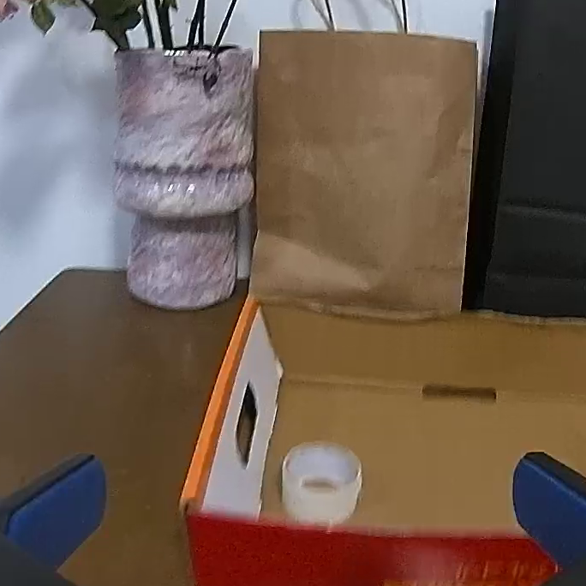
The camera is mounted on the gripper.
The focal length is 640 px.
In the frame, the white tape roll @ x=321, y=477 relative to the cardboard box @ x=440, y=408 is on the left.
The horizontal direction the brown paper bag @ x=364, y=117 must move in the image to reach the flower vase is left.
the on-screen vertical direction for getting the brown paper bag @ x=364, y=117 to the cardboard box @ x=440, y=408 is down
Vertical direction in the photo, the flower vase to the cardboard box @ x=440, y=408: down.
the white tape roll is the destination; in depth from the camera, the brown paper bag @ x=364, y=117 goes closer
